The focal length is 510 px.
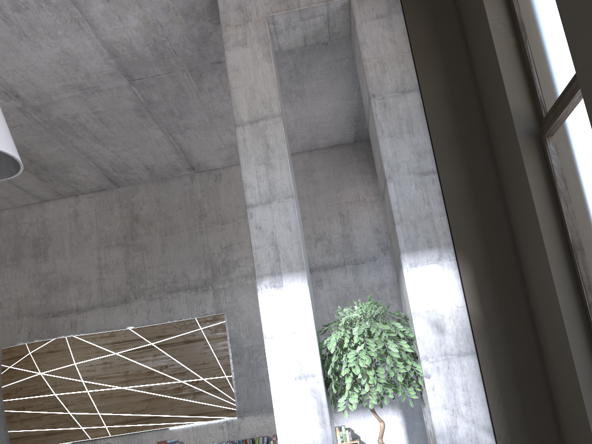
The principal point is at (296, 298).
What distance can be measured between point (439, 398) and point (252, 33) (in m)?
3.42

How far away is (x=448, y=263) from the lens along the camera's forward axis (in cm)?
386

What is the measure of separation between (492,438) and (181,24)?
4.59m

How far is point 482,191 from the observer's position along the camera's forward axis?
12.9 feet

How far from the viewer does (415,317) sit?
3823mm

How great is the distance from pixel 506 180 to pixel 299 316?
1.85 m

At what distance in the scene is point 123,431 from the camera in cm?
731

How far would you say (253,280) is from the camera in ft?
24.8

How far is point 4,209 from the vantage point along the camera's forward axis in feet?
27.0

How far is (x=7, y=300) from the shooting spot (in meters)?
7.94

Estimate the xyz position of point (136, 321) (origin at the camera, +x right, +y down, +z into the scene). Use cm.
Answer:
(-240, 35, 764)

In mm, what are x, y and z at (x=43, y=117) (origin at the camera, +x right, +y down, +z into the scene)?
(-2977, -2132, 5980)

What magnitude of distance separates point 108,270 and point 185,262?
4.02ft

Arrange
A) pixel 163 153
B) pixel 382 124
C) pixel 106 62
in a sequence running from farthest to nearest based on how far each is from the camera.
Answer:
pixel 163 153, pixel 106 62, pixel 382 124

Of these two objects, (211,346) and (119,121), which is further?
(211,346)

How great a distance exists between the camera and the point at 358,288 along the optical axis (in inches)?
289

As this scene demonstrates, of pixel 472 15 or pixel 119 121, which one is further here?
pixel 119 121

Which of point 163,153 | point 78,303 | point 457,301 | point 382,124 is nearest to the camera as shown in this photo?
point 457,301

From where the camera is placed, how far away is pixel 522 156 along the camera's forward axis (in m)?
3.42

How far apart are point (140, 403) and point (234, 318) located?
5.99 ft

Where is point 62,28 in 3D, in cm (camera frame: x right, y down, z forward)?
(-216, -250, 469)

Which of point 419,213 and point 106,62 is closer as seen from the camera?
point 419,213

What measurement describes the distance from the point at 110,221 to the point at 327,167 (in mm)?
3498
